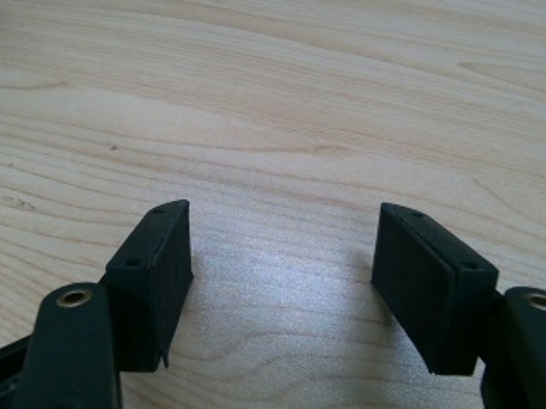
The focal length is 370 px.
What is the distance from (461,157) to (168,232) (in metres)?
0.109

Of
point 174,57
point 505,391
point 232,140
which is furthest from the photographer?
point 174,57

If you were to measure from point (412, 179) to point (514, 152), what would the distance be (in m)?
0.042

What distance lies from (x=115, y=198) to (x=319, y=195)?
0.220 ft

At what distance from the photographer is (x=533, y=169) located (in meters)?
0.134

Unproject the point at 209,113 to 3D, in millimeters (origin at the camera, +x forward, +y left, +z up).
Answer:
(140, 24, 35)

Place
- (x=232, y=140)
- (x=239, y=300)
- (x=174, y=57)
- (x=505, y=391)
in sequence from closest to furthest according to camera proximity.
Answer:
(x=505, y=391)
(x=239, y=300)
(x=232, y=140)
(x=174, y=57)

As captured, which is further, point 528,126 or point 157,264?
point 528,126

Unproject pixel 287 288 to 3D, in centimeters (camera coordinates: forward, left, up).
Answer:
(10.6, -0.4, -2.4)

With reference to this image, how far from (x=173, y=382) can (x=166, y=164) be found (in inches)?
2.73

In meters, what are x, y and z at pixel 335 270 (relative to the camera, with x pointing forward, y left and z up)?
(0.110, -0.018, -0.019)

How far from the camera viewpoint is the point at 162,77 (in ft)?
0.488

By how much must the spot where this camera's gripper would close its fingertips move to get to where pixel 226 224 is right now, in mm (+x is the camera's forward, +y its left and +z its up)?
(3, 17, 0)

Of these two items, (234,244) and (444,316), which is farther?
(234,244)

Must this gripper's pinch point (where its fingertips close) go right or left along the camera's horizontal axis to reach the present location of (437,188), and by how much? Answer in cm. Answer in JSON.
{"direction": "right", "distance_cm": 5.3}

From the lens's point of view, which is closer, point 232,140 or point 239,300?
point 239,300

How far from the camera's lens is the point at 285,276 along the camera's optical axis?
0.108 m

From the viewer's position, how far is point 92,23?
0.166 m

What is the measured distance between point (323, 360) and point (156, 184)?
7.4 centimetres

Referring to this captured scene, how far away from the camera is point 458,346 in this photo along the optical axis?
70 millimetres

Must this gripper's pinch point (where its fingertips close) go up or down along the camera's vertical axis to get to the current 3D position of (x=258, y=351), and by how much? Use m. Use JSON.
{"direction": "down", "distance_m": 0.032}

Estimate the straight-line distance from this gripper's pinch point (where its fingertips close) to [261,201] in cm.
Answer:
1.2

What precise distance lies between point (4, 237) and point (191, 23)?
0.396 feet

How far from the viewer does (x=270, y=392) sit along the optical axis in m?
0.092

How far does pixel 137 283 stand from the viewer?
63 millimetres

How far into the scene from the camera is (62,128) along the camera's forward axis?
0.132 meters

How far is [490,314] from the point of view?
0.221ft
